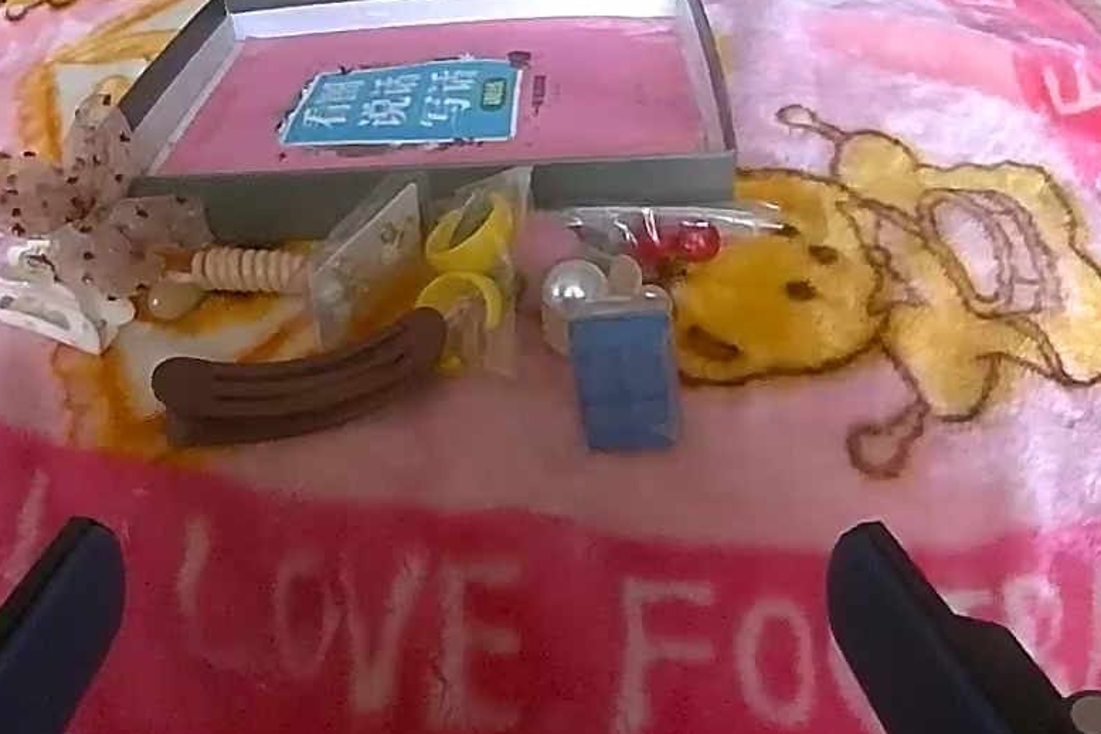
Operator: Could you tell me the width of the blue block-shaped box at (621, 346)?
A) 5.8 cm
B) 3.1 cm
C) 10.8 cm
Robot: B)
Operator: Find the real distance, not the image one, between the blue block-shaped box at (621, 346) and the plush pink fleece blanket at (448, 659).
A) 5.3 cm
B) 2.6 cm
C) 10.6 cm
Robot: C)
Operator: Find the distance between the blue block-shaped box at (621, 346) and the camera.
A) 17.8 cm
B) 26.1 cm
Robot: B)
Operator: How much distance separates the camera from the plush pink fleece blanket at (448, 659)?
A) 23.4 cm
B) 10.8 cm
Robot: A)
